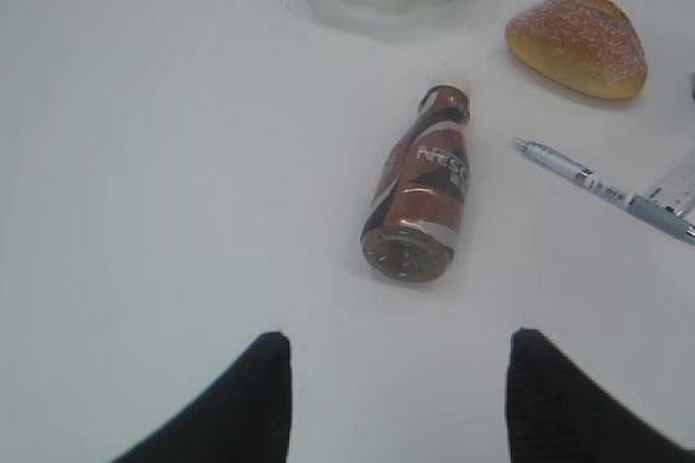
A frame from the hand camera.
Measured only along the gripper's pointing direction, how far away from the fingertips is the bottle? [cm] 24.4 centimetres
How far to the left or right of where the gripper is pointing is the bottle? [cm] right: 1.5 centimetres
